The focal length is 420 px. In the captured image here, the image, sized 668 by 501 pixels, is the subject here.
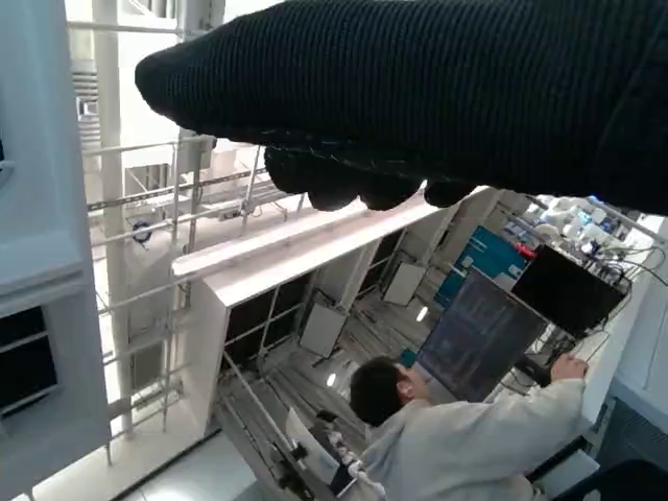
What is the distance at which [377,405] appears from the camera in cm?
115.4

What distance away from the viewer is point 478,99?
0.056 m

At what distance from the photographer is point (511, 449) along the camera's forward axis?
0.824m

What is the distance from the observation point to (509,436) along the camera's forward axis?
828 millimetres

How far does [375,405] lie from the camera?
1.154m

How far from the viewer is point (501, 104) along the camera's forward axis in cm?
5.5

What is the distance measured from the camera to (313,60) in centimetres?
6.5
